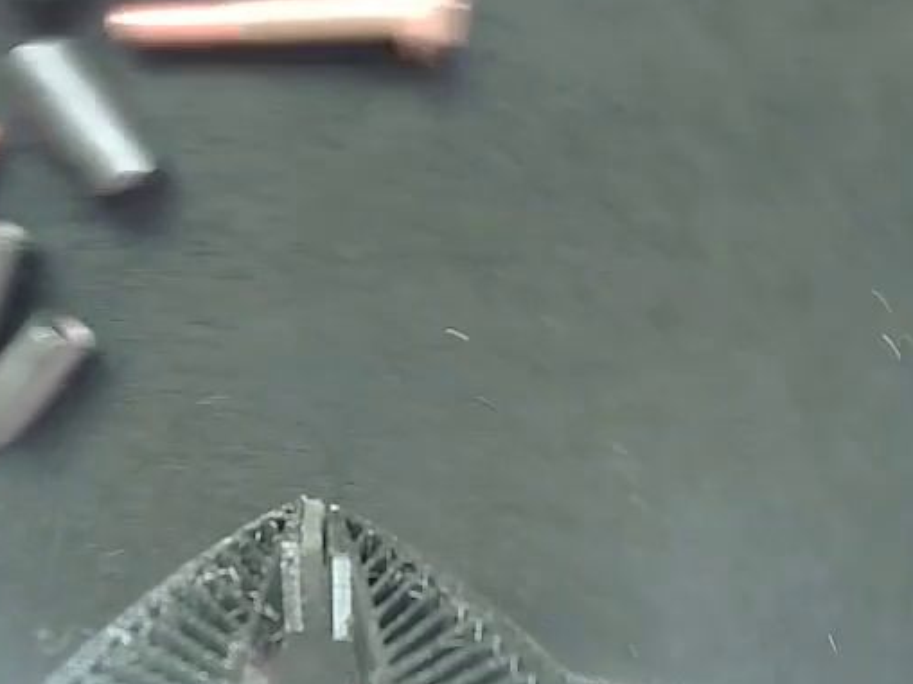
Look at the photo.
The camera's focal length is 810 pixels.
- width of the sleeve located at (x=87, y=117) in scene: 1.9 centimeters
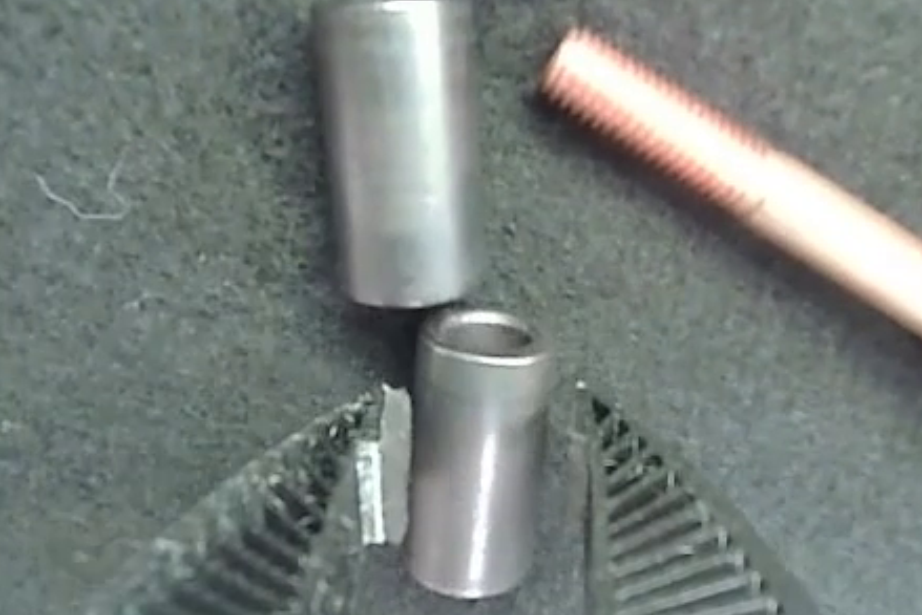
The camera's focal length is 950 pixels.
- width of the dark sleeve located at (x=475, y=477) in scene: 1.6 centimeters
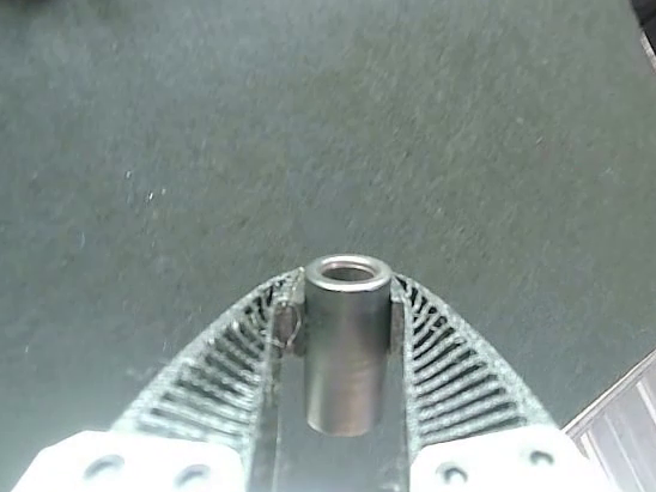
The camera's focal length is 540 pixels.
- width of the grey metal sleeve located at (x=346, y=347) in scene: 2.0 centimeters
